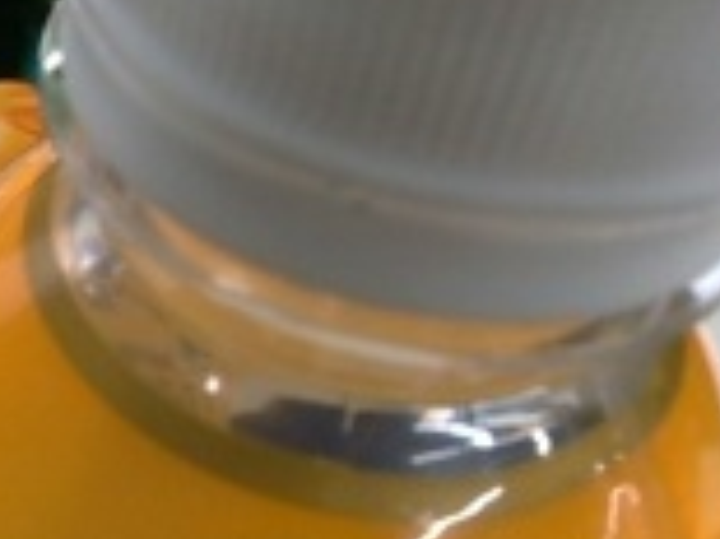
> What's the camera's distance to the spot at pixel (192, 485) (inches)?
Maybe 2.2 inches.
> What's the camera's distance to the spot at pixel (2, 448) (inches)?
Maybe 2.3 inches.
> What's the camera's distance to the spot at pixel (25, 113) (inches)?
Maybe 7.5 inches.
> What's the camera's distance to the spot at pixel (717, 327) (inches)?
Maybe 12.9 inches.
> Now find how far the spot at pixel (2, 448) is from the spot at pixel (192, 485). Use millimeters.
Around 12 millimeters, point to point.
